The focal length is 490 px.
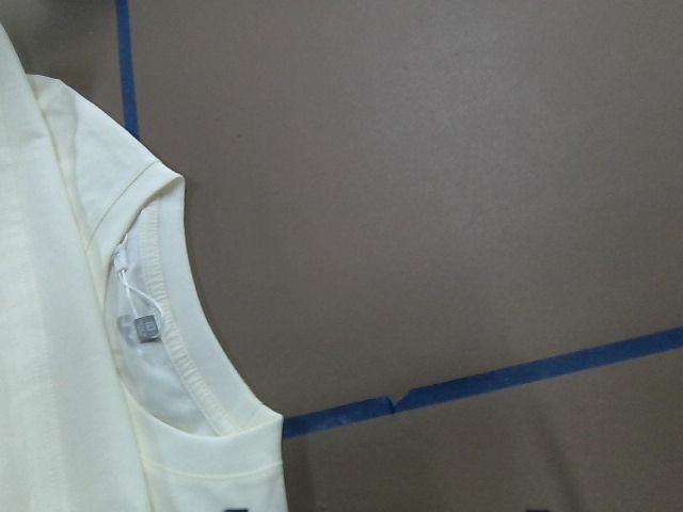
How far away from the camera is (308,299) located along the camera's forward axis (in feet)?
0.936

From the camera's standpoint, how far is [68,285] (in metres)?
0.310

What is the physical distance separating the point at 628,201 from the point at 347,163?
0.530 ft

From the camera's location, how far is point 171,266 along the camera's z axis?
30.4 centimetres

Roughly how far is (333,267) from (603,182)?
16.1cm

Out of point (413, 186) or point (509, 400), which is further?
point (413, 186)

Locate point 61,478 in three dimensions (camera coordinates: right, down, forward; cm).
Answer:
(-15.6, 12.4, 27.2)

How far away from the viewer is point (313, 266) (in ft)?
0.955

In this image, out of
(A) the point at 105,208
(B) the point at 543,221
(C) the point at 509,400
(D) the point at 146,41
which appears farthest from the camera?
(D) the point at 146,41

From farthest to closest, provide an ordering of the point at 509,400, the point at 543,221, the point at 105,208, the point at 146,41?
the point at 146,41 > the point at 105,208 > the point at 543,221 > the point at 509,400

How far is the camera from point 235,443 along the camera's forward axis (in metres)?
0.261

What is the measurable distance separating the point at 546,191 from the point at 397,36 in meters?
0.144

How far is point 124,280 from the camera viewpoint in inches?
12.02

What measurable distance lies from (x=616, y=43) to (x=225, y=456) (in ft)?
1.094

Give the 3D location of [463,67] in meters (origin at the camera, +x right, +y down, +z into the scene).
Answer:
(0.077, -0.119, 0.315)

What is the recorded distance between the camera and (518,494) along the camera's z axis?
0.783 ft

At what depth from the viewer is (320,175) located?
0.309 metres

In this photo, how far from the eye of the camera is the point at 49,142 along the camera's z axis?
34.3 centimetres

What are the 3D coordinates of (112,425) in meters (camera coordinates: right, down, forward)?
(-0.129, 0.096, 0.277)

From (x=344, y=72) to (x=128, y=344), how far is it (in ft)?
0.720

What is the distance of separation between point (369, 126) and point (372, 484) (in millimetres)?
208

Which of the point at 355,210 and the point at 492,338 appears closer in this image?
the point at 492,338

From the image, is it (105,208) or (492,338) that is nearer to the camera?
(492,338)
